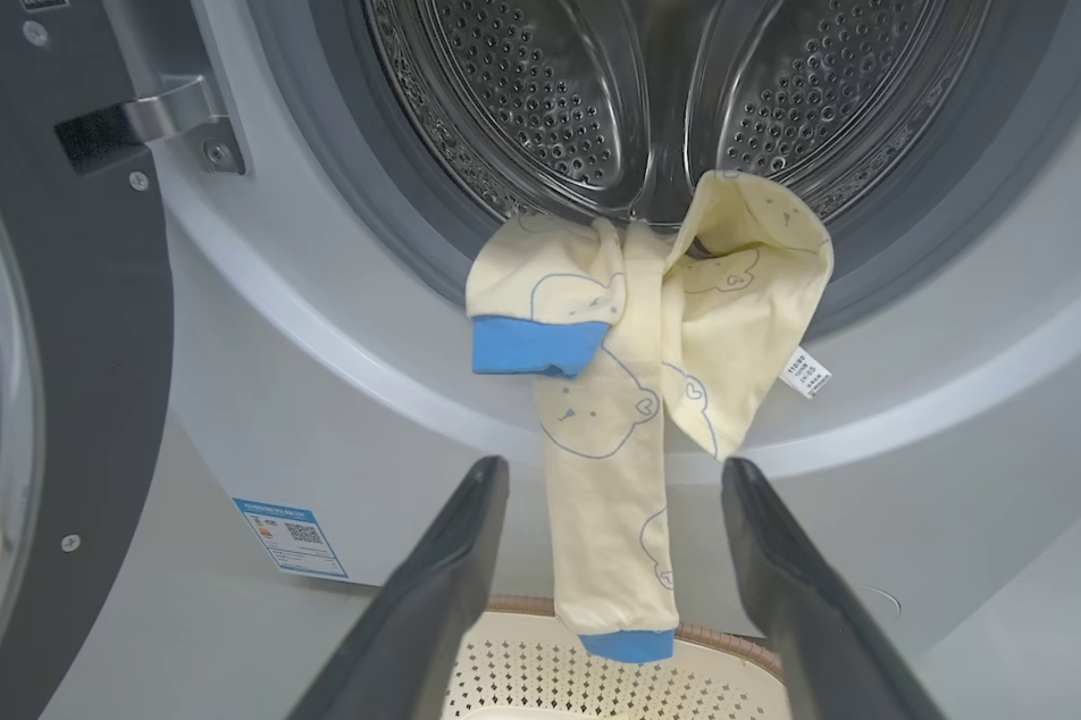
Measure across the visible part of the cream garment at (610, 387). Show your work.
Actual span ≈ 14.6 cm
Endpoints: (475, 330), (740, 442)
Apparent span = √((740 - 475)² + (442 - 330)²) = 288 px
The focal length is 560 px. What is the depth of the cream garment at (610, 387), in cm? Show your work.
Distance from the camera = focal length · actual span / apparent span = 560 · 14.6 / 288 = 28.4 cm
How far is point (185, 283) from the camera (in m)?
0.288
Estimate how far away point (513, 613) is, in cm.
37.8
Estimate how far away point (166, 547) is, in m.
0.534
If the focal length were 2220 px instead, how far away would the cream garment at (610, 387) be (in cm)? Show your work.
Distance from the camera = focal length · actual span / apparent span = 2220 · 14.6 / 288 = 112.5 cm
